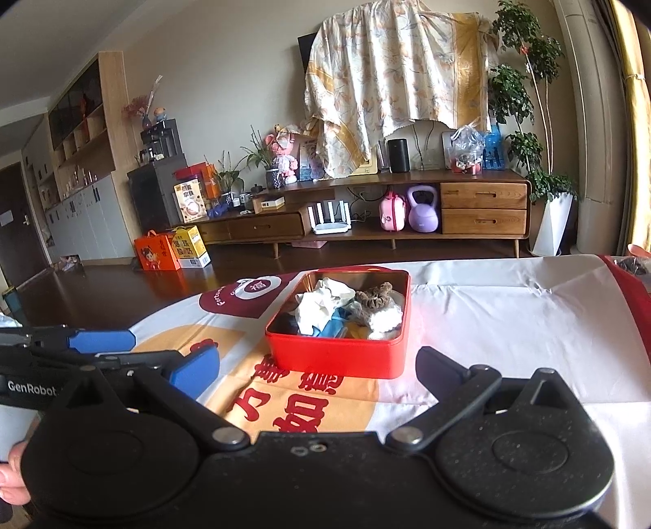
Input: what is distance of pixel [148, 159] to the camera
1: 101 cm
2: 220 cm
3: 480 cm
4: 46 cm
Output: 2: 220 cm
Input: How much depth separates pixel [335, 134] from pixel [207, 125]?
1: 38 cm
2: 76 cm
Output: 1: 38 cm
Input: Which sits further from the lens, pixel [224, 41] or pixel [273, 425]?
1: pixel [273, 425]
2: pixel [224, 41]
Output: 2: pixel [224, 41]
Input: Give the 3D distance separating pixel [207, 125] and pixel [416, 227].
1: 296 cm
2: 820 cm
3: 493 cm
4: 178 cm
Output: 4: 178 cm
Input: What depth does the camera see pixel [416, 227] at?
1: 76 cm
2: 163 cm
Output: 2: 163 cm
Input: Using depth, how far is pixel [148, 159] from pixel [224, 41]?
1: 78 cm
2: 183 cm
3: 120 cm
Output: 3: 120 cm
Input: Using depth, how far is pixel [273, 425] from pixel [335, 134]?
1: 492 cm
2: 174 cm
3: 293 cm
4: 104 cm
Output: 2: 174 cm
